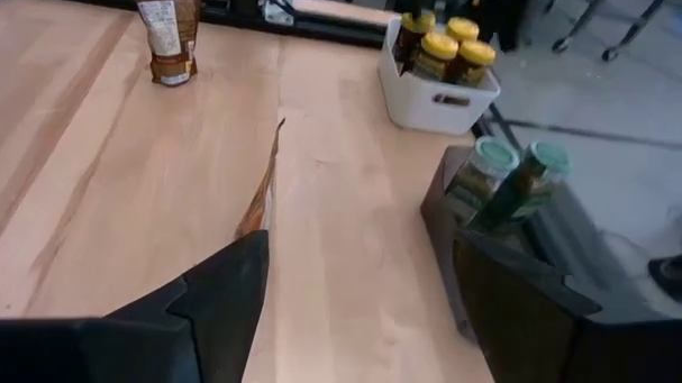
in gripper frame, up/down to the orange-brown packet located at 169,2? No need to be exact. Use a full sentence. Answer: In the gripper's frame, the orange-brown packet located at 169,2 sits relative to its pointing line, up or down, at 10 centimeters up.
distance from fingertips to the white bin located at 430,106? No need to be exact. Use a full sentence. Answer: Right now, the white bin is 43 centimeters from the gripper tips.
Measure the sideways offset of the orange-brown packet located at 169,2 from the jaws. No need to be exact. Use a full sentence. Answer: In the left-right direction, the orange-brown packet located at 169,2 is displaced from the claw by 19 centimeters left.
How far is the orange-brown packet located at 169,2 beyond where the jaws currently end, along the gripper axis? No need to be exact. Use a full sentence. Answer: Along where the gripper points, the separation between its tips and the orange-brown packet located at 169,2 is 37 centimeters.
